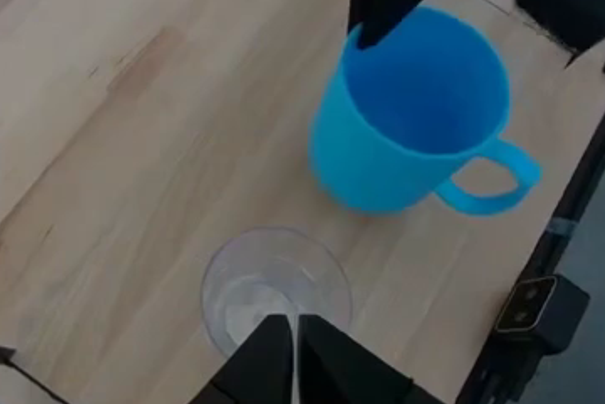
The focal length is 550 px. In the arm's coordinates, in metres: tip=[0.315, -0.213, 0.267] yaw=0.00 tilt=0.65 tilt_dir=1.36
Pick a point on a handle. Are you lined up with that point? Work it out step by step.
Handle: pixel (499, 152)
Spot straight below the gripper: (199, 391)
Gap right in the image ≈ 0.135 m
Gap up in the image ≈ 0.109 m
Image right, in the arm's axes = (cos(yaw), sin(yaw)) = (cos(0.00), sin(0.00)) = (1.000, 0.000)
Image up, in the arm's axes = (-sin(yaw), cos(yaw)) = (0.000, 1.000)
Move = gap right × image right + gap up × image up = 0.135 × (1.000, 0.000) + 0.109 × (0.000, 1.000) = (0.135, 0.109) m
New position = tip + move = (0.315, -0.213) + (0.135, 0.109) = (0.450, -0.104) m
Distance to move = √(0.135² + 0.109²) = 0.174 m
Lined up (within 0.02 m)? 0.174 ≥ 0.02, so no
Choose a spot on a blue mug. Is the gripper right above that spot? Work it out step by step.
Blue mug: pixel (414, 111)
Spot straight below the gripper: (199, 391)
Gap right in the image ≈ 0.114 m
Gap up in the image ≈ 0.154 m
Image right, in the arm's axes = (cos(yaw), sin(yaw)) = (cos(0.00), sin(0.00)) = (1.000, 0.000)
Image up, in the arm's axes = (-sin(yaw), cos(yaw)) = (0.000, 1.000)
Move = gap right × image right + gap up × image up = 0.114 × (1.000, 0.000) + 0.154 × (0.000, 1.000) = (0.114, 0.154) m
New position = tip + move = (0.315, -0.213) + (0.114, 0.154) = (0.429, -0.059) m
Distance to move = √(0.114² + 0.154²) = 0.192 m
Lined up (within 0.02 m)? 0.192 ≥ 0.02, so no
